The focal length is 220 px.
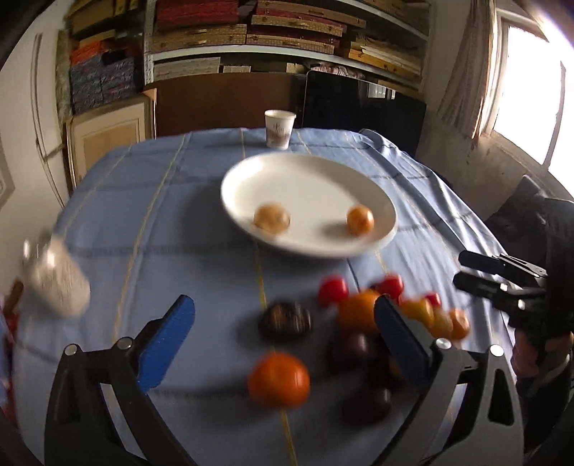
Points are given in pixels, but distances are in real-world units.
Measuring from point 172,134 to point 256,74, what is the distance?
1.956ft

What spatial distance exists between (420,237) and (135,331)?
41.6cm

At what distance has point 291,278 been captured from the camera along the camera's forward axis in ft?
0.788

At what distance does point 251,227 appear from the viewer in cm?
23.7

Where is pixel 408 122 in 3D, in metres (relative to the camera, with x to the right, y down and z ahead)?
(0.909, -0.837, 1.274)

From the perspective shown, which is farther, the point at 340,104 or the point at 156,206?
the point at 340,104

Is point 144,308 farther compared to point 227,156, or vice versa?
point 227,156

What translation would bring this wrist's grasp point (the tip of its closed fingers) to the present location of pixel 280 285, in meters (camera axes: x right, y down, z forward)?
(-0.004, 0.017, 0.102)

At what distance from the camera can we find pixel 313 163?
40.3 centimetres

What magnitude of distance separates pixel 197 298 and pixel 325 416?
167mm

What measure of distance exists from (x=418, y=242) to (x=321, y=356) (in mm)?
246

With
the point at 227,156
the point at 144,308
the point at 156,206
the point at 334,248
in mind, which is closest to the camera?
the point at 144,308

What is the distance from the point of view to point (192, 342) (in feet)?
0.574

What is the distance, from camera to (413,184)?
446mm

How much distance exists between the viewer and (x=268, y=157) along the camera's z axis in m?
0.380

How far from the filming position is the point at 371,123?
1249 millimetres

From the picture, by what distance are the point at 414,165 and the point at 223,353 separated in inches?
25.08

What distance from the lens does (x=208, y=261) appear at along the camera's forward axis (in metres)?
0.244

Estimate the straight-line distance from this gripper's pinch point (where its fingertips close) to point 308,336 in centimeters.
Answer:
9.0

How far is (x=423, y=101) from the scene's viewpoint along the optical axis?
3.881 feet

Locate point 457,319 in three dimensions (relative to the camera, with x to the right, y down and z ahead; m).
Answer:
(0.190, 0.090, 0.174)

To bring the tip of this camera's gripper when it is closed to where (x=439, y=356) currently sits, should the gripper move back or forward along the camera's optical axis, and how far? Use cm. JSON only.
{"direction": "back", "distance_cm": 7.4}

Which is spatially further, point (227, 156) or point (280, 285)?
point (227, 156)

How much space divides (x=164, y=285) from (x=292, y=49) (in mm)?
1382

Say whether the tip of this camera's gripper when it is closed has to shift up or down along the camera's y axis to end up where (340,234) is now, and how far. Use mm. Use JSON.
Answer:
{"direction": "up", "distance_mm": 38}

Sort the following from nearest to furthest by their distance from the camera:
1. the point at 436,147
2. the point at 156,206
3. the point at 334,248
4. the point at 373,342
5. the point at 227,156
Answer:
the point at 373,342 < the point at 334,248 < the point at 156,206 < the point at 227,156 < the point at 436,147

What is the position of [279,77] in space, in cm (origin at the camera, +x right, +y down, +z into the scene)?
(-2.5, -92.6, 104.8)
